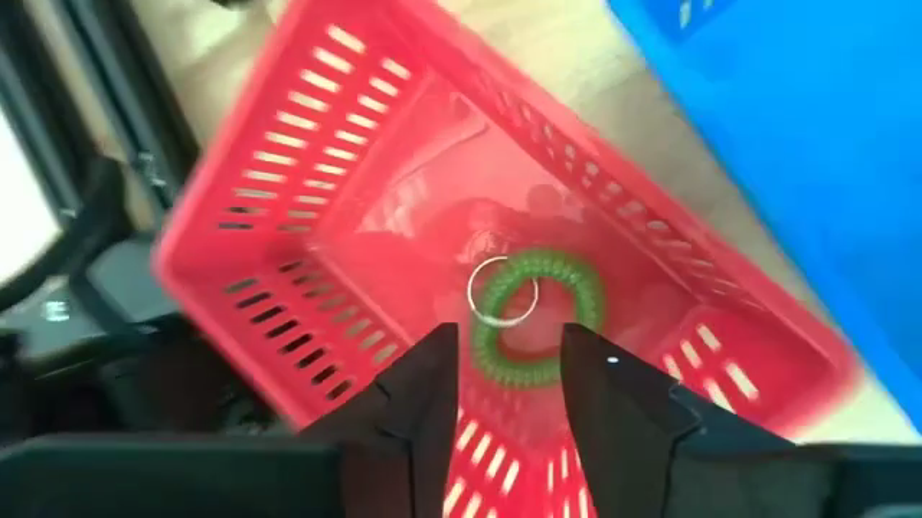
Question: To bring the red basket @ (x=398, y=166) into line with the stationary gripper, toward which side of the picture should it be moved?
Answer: Right.

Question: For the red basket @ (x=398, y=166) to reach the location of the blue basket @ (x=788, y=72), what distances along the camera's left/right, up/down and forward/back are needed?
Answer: Right by 11.7 cm, up by 1.8 cm, back by 4.2 cm.

